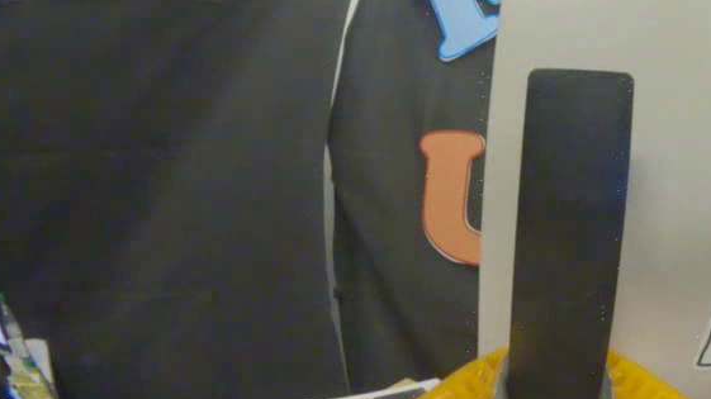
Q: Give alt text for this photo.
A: A black upright bar stands before a pale panel, with cut-out letters on dark fabric behind it.
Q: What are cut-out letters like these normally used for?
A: They are normally used to spell out words on a display or wall.
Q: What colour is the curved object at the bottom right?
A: Yellow-orange
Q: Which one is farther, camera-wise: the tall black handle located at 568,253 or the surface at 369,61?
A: The surface at 369,61
